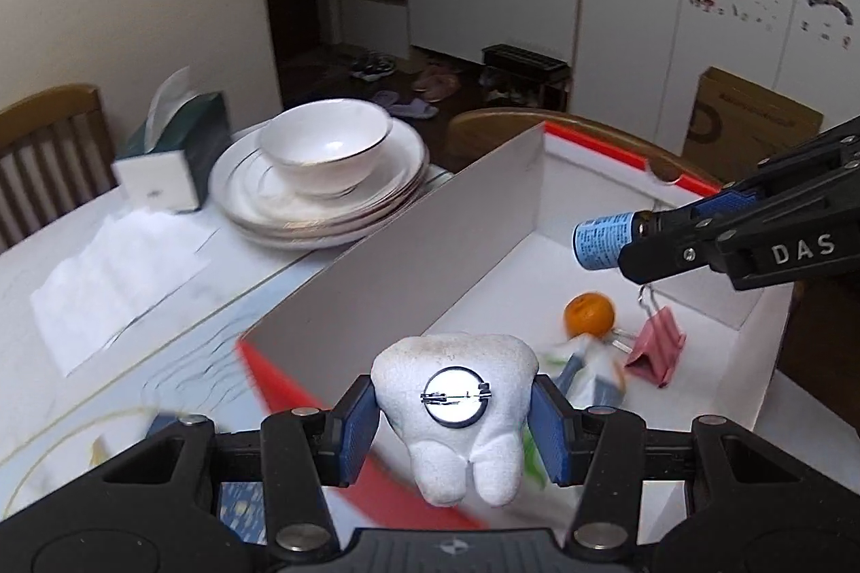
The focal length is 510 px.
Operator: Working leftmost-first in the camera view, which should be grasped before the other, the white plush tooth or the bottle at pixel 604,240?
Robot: the white plush tooth
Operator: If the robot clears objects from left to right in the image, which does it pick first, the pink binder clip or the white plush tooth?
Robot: the white plush tooth
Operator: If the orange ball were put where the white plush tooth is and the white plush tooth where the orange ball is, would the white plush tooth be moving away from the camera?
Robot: yes
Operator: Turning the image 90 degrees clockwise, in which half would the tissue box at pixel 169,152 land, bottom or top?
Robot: top
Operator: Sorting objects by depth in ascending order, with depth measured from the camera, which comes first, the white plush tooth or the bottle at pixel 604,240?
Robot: the white plush tooth
